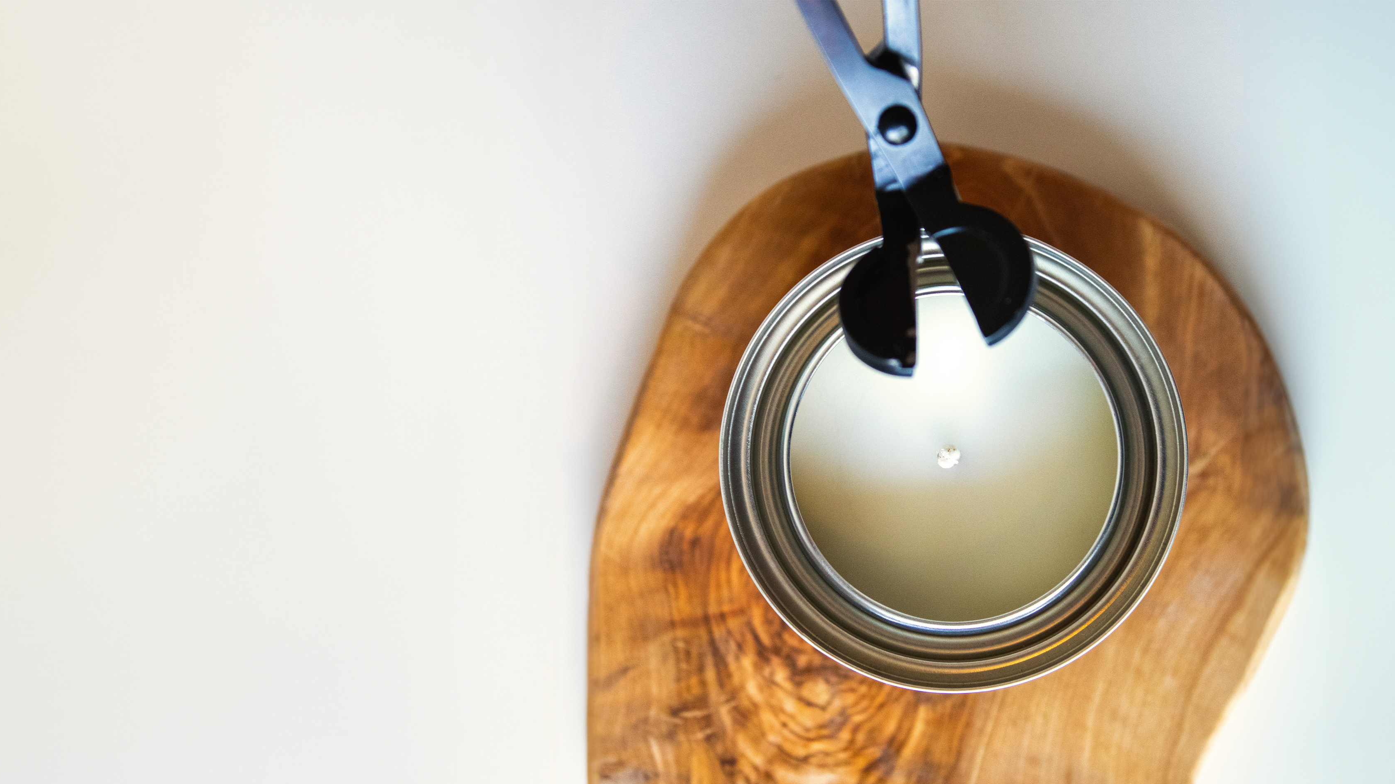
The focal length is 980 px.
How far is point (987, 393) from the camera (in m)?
0.19
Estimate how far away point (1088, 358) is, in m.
0.19
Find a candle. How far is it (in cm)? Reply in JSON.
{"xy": [957, 468], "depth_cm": 19.4}
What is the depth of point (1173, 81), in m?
0.22
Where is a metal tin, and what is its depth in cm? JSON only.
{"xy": [895, 629], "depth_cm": 19.1}
